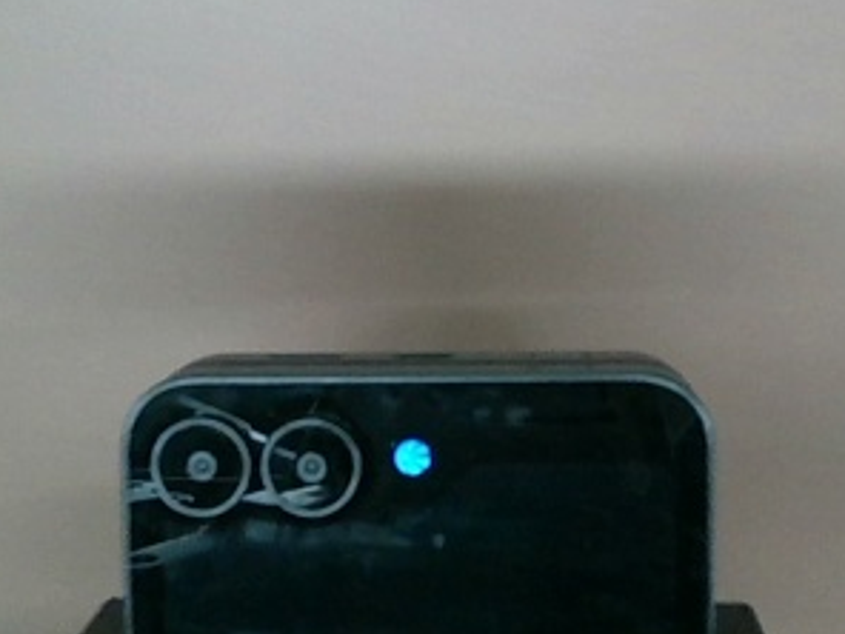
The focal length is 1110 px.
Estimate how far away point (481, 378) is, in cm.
13.2
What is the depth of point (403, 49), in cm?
21.8
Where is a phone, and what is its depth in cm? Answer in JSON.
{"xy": [421, 569], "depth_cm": 13.2}
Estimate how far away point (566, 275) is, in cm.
22.9
